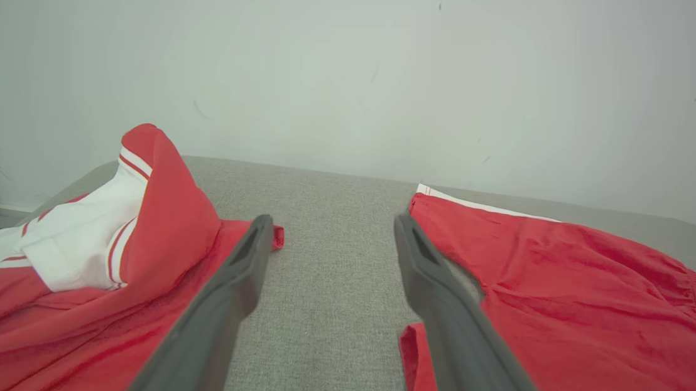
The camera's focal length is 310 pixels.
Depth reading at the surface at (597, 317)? Approximately 26.0 cm
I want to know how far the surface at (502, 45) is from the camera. Approximately 52.6 cm
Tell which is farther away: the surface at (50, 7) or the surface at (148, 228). The surface at (50, 7)
